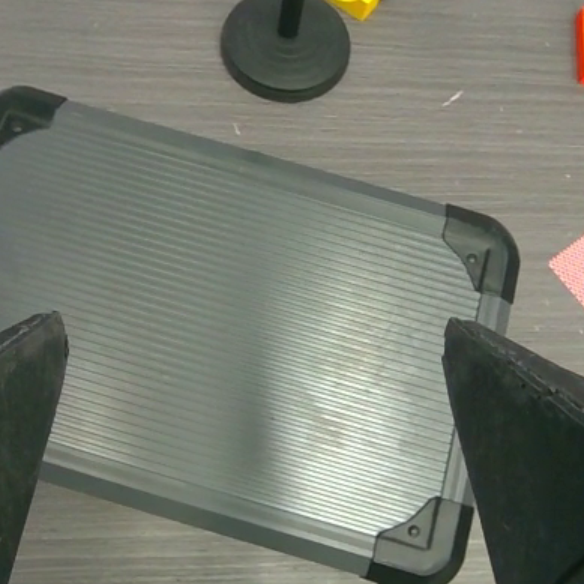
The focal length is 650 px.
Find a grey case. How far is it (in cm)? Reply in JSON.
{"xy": [257, 284], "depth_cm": 35.8}
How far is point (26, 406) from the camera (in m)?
0.123
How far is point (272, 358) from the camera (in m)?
0.348
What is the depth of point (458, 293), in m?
0.361
